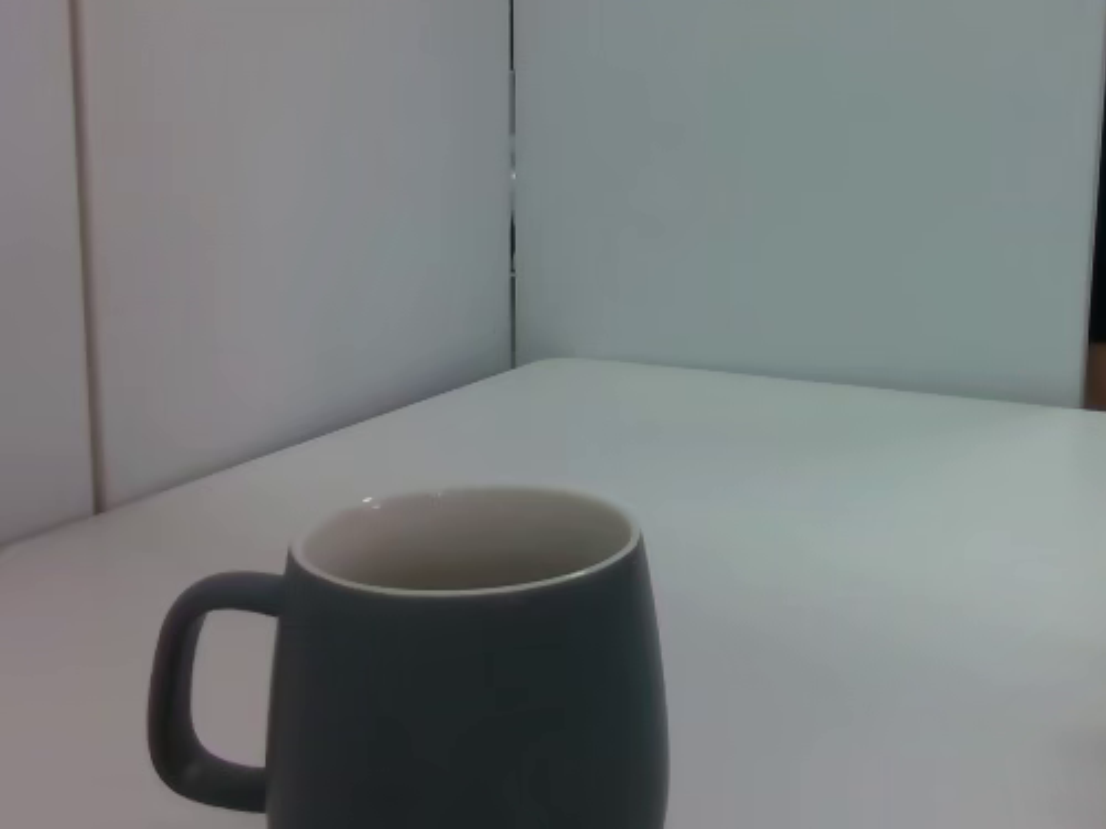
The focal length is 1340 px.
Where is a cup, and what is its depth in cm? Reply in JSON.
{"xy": [470, 679], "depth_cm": 27.5}
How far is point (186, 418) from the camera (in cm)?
64.0
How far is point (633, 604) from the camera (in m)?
0.302
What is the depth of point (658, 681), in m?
0.319
